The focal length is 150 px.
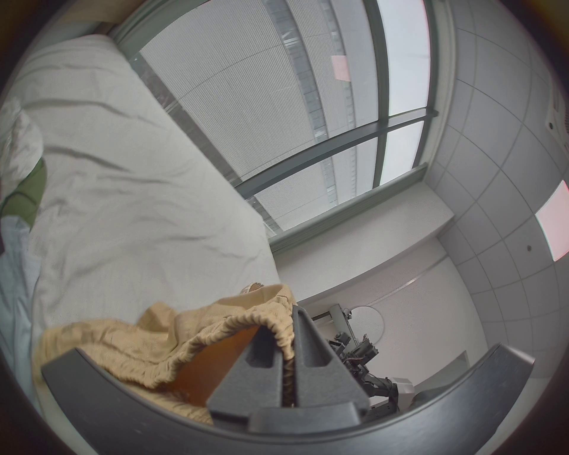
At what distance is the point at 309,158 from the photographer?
1.31 meters

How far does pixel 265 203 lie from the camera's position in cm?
161.8

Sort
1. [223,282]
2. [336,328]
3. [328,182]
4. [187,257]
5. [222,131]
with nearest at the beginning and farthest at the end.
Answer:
1. [187,257]
2. [223,282]
3. [222,131]
4. [328,182]
5. [336,328]

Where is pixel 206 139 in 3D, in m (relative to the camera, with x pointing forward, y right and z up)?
(0.989, -0.585, 0.670)

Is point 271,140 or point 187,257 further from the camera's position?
point 271,140

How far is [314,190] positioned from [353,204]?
2.000 ft

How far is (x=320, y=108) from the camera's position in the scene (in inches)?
41.83

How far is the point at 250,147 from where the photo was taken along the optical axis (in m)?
1.18

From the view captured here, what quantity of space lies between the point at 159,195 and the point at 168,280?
11.39 inches

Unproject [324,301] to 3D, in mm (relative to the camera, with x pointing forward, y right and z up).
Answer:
(2430, 695, -1261)

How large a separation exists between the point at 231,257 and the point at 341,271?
62.58 inches

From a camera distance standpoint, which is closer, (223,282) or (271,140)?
(223,282)

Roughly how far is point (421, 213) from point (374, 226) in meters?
0.79

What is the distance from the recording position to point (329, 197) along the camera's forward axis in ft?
6.11

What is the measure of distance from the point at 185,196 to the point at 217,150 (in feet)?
2.35

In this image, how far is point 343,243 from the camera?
2034 mm

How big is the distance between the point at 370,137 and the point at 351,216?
1.11m

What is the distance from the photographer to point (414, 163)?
1.84 metres

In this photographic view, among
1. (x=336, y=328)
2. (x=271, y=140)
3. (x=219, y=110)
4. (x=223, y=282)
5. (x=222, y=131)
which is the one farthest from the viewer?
(x=336, y=328)

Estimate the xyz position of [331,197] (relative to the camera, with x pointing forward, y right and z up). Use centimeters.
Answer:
(186.4, 59.6, 38.4)

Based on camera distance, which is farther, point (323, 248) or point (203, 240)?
point (323, 248)

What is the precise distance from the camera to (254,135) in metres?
1.10

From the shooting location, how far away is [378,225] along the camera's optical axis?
1.96 m
